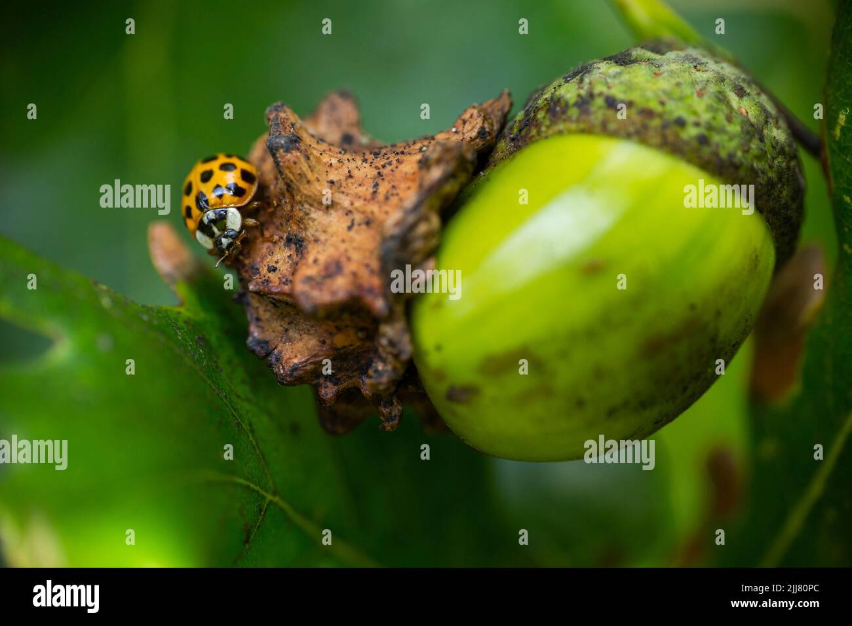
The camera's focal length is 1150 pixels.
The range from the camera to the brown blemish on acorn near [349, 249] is 65 millimetres.
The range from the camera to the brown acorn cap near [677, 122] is 63 millimetres.
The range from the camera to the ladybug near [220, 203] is 71 millimetres.
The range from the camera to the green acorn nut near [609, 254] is 60 millimetres.
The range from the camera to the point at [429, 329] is 63 millimetres.
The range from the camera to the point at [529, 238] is 61 millimetres.
